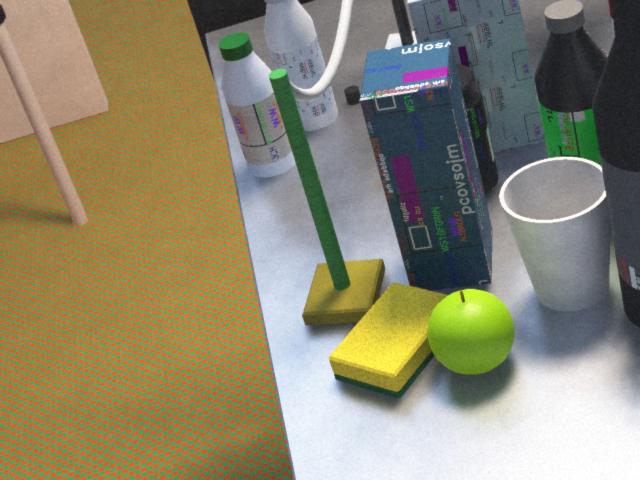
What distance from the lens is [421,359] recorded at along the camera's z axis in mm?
1073

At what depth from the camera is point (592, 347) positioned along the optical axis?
41.43 inches

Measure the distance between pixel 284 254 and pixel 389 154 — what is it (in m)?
0.208

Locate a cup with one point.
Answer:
(563, 244)

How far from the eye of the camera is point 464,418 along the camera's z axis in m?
1.026

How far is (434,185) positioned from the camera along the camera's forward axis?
108.8 centimetres

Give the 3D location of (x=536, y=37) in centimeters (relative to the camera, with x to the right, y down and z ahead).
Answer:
(22.4, -21.0, 144.3)

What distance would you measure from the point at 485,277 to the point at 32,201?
177.8cm

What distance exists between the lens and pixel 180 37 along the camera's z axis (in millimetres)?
3190

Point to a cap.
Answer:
[352, 95]

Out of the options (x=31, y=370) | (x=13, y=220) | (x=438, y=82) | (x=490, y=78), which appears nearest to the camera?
(x=438, y=82)

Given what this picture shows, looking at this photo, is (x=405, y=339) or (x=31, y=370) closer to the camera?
(x=405, y=339)

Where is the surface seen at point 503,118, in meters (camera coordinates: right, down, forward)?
(0.168, -0.111, 1.272)

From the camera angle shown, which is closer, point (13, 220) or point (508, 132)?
point (508, 132)

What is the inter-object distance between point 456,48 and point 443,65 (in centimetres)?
17.7

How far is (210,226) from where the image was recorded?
2.538 metres

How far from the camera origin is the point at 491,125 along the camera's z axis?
1.276m

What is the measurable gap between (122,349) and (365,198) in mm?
1111

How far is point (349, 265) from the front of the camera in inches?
46.64
